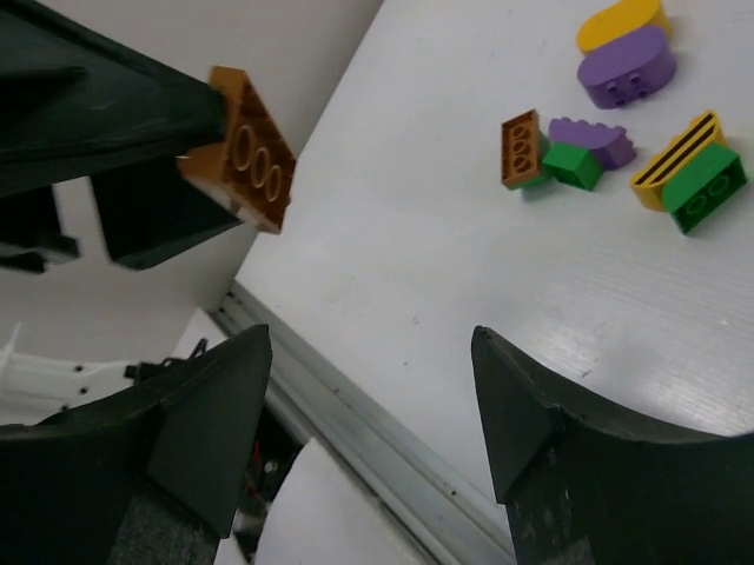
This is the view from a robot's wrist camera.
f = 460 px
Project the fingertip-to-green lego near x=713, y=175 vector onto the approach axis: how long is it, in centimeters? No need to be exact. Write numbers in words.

fourteen centimetres

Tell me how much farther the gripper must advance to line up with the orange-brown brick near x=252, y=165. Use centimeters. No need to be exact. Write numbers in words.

three centimetres

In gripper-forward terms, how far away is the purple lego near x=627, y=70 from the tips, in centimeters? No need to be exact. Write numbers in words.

twenty-five centimetres

